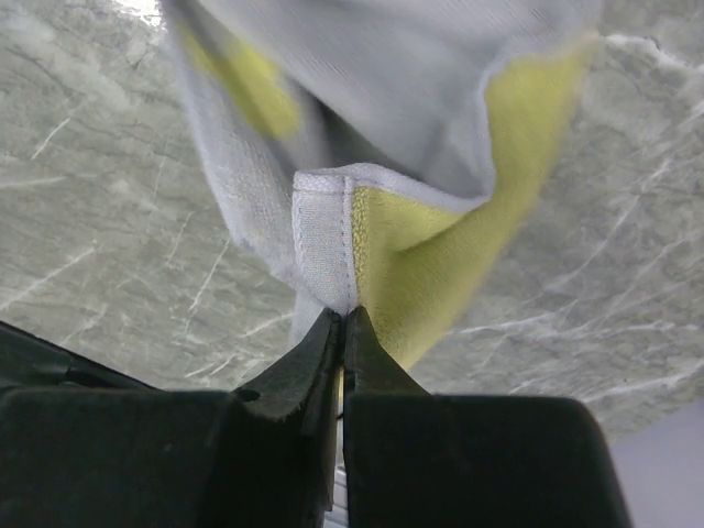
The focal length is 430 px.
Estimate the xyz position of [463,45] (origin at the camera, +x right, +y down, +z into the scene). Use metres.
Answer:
(0.041, -0.086, 0.170)

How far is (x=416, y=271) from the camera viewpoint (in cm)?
16.9

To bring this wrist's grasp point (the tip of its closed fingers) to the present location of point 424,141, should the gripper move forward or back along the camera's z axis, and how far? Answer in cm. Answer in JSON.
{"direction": "forward", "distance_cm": 4.3}

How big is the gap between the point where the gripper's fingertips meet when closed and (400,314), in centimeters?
2.8

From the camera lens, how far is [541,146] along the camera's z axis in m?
0.192

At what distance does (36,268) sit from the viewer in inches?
9.27

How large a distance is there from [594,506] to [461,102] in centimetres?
17.7

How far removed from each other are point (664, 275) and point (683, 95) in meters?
0.098

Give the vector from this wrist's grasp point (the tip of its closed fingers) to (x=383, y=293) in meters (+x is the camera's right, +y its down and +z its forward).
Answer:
(0.013, -0.007, 0.006)

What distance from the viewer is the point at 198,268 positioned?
23.4 centimetres

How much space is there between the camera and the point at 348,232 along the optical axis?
131mm

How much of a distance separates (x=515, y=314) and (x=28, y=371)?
309mm

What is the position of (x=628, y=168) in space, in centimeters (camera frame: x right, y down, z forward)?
(12.5, -4.3, 20.0)

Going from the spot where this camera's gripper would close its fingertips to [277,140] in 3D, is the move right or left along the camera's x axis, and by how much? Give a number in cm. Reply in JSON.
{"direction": "left", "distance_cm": 3.1}

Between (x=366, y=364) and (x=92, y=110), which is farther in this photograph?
(x=92, y=110)

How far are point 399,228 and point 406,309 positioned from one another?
1.50 inches

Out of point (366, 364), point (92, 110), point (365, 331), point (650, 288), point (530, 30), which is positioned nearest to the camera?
point (366, 364)

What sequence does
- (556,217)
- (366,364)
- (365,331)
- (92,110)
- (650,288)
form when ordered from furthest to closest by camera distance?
(650,288) → (556,217) → (92,110) → (365,331) → (366,364)

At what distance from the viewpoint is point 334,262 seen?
0.134 meters

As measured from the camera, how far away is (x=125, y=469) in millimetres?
30

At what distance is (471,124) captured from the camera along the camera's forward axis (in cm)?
18.4

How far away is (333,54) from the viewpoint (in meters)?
0.173

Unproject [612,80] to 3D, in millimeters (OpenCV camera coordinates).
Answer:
(105, -76, 179)

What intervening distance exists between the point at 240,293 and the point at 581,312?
0.643 feet

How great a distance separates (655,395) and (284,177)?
281mm

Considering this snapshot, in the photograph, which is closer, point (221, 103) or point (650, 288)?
point (221, 103)
